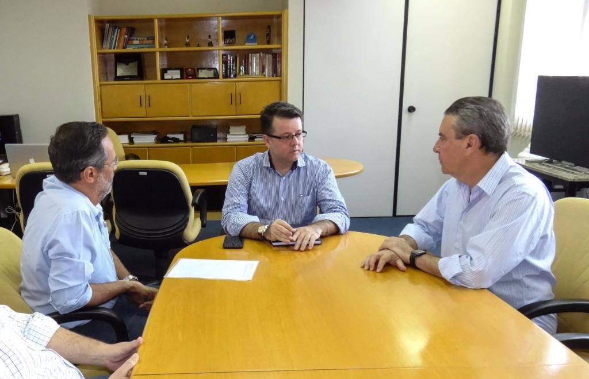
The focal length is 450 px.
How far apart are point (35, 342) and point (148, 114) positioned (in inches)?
162

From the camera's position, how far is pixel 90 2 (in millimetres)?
4801

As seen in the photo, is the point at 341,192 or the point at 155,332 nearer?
the point at 155,332

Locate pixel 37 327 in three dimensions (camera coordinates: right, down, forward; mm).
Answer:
(-673, 363, 1169)

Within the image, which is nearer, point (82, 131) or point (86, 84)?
point (82, 131)

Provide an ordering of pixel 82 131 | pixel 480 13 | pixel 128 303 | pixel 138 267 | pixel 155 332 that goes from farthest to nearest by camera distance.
pixel 480 13, pixel 138 267, pixel 128 303, pixel 82 131, pixel 155 332

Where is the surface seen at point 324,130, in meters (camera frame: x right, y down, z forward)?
(0.31, -0.62, 4.65)

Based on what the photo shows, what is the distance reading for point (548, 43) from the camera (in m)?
3.78

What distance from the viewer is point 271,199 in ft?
7.39

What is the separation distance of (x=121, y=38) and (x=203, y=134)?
1.36 meters

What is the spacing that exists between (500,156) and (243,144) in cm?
376

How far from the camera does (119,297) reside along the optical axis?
1.79 meters

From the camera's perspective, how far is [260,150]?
5.13 metres

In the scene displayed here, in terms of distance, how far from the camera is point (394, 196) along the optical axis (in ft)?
15.8

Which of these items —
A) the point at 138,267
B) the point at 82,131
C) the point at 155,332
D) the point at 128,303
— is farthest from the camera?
the point at 138,267

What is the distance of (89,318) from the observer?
144cm

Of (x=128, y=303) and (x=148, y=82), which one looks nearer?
(x=128, y=303)

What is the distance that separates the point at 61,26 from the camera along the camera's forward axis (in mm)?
4805

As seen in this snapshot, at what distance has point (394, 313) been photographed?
1.26 m

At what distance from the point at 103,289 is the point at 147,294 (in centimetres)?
19

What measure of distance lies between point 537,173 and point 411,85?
1.84m

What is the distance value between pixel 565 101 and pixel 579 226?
182 centimetres

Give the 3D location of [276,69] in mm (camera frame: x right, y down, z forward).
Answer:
(-203, -1353, 5008)
